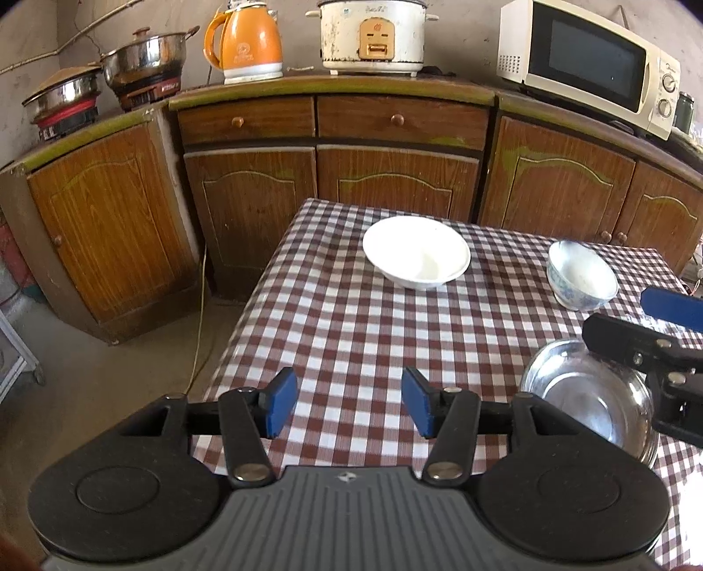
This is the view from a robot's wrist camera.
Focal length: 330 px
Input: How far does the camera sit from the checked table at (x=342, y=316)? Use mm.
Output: 419 millimetres
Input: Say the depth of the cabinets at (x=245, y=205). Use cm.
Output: 80.2 centimetres
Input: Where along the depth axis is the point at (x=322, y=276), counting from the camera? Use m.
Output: 0.468 metres
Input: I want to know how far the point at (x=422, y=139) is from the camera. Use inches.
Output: 24.5 inches
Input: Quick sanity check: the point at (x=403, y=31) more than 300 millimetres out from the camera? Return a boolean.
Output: true
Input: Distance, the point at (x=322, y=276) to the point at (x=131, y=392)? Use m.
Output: 0.759 metres
